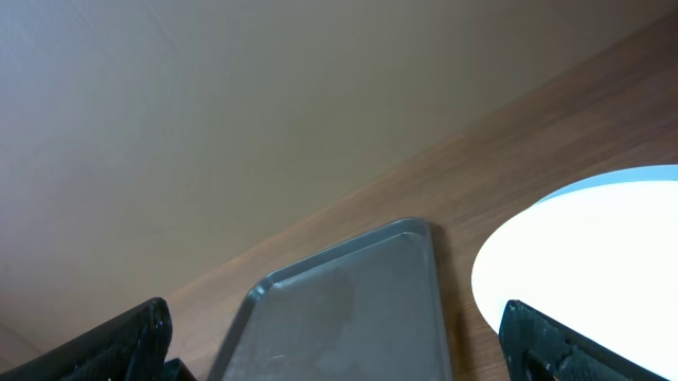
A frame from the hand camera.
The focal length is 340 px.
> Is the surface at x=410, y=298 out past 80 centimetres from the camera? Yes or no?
no
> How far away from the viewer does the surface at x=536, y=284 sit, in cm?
About 27 centimetres from the camera.
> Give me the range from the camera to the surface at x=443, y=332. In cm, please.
The surface at x=443, y=332 sits about 29 centimetres away.
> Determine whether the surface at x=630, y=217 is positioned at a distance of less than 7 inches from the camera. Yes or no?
no
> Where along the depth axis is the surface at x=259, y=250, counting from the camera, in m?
Somewhere near 0.68 metres.
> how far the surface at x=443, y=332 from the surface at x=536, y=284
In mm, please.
Approximately 84 millimetres.
